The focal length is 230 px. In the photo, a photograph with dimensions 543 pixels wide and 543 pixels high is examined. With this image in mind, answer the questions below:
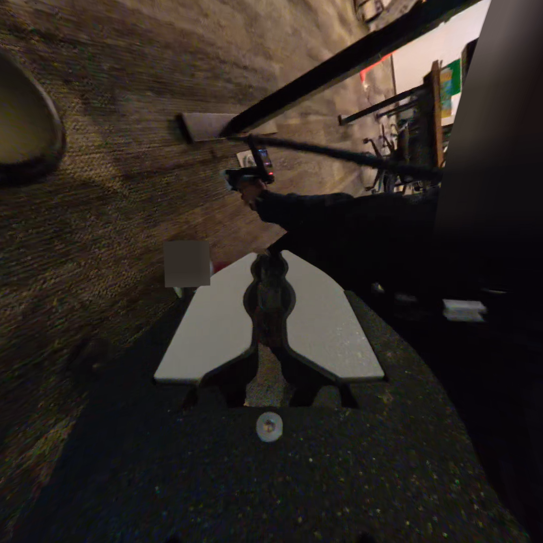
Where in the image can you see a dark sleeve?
(308, 205)

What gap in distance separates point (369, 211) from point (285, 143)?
0.320 m

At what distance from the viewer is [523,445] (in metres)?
0.168

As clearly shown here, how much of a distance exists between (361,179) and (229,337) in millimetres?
2897

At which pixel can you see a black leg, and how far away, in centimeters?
[323, 76], 64.8 centimeters

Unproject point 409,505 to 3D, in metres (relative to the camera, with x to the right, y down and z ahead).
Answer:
(0.024, 0.040, 0.039)

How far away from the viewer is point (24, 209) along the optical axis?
404 millimetres

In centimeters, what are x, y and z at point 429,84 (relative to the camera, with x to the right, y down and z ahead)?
(114.1, -135.2, 164.6)

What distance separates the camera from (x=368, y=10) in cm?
352.1

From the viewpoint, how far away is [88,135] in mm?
490

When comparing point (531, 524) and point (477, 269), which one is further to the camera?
point (477, 269)

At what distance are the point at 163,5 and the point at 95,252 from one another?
2.466 ft

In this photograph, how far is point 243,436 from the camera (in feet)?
0.158

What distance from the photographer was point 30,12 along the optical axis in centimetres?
42.7

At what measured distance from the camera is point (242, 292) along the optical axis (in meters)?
0.094

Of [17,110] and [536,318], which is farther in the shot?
[17,110]

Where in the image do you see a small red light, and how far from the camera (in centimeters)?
(271, 174), 62.9 centimeters

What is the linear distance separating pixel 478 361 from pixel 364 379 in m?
0.227

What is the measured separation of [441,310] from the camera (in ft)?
0.796

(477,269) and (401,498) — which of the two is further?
(477,269)
